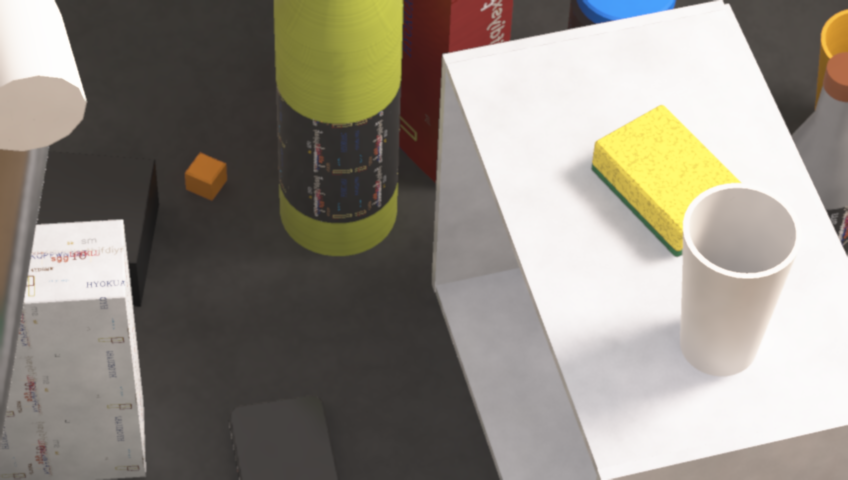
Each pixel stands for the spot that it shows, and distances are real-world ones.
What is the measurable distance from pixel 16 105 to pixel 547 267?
0.48m

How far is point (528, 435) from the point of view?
1.81 meters

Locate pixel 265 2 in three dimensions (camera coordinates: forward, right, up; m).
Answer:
(2.064, -0.127, 0.190)

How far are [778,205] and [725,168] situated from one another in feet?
0.41

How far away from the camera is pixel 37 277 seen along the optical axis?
163.0 cm

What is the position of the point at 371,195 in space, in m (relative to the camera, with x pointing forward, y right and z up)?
(1.868, -0.038, 0.032)

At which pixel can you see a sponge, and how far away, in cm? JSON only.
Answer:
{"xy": [658, 171], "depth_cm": 160.6}

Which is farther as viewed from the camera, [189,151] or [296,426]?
[189,151]

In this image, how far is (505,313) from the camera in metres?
1.88

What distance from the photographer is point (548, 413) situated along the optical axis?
1827 mm

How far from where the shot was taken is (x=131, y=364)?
5.525ft

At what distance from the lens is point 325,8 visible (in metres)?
1.72

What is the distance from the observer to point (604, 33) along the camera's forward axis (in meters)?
1.71

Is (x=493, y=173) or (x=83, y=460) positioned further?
(x=83, y=460)

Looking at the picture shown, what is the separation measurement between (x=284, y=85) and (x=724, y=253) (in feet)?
1.29

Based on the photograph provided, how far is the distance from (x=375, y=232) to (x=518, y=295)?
0.383 feet

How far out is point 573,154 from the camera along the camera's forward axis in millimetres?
1649

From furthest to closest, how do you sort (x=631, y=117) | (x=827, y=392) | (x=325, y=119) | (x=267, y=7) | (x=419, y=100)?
(x=267, y=7), (x=419, y=100), (x=325, y=119), (x=631, y=117), (x=827, y=392)
